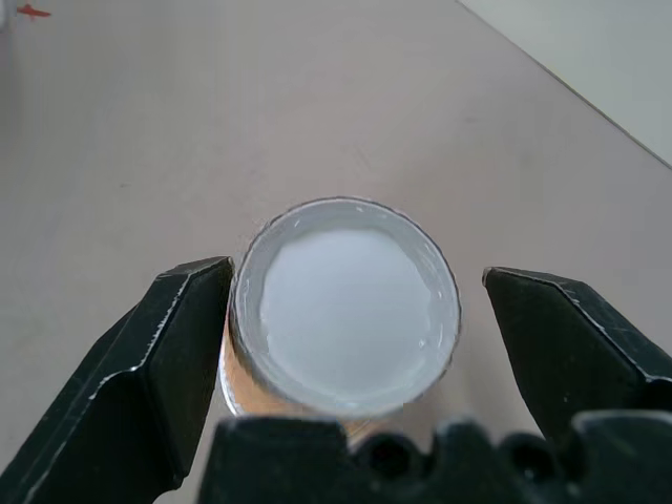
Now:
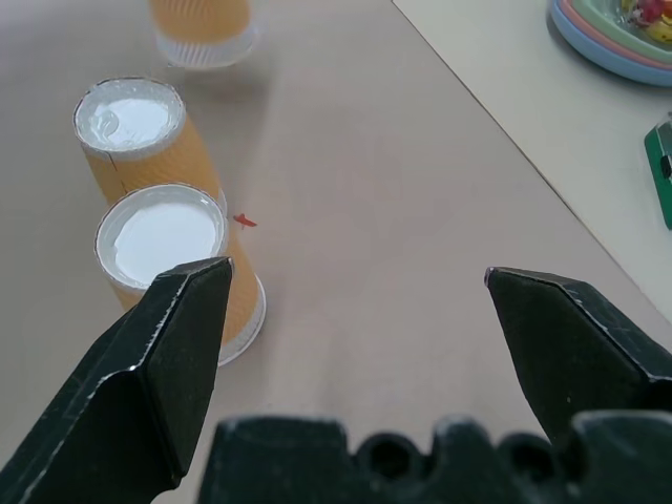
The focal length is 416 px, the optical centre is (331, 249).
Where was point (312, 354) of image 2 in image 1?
[147, 133]
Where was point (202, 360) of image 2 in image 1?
on the gripper
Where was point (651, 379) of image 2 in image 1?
on the gripper
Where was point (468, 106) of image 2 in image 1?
out of view
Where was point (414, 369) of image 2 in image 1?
[265, 125]
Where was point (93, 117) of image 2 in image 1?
out of view
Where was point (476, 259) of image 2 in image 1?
[310, 25]
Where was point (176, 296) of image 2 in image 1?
on the gripper
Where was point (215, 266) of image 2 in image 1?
on the gripper
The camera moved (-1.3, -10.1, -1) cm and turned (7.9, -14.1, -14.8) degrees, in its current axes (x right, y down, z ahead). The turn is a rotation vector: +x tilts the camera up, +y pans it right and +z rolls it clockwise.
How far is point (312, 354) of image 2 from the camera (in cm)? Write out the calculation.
Match in image 1: (147, 133)
Lens distortion: small
Corrected for the turn = (147, 133) rotated by (-7.9, 14.1, 14.8) degrees = (287, 172)
Disparity in y = 172 - 354 = -182 px
Pixels from centre = 172 - 249 = -77 px
Depth = (focal length * move down - pixels from centre * move ahead) / disparity = (416 * (-10.1) - (-77) * (-1)) / (-182) = (-4201.6 - 77) / (-182) = -4278.6 / (-182) = 23.5 cm
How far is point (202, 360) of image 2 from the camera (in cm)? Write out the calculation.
Match in image 1: it moves with the camera, so can't triangulate
Estimated depth ~ 7.8 cm
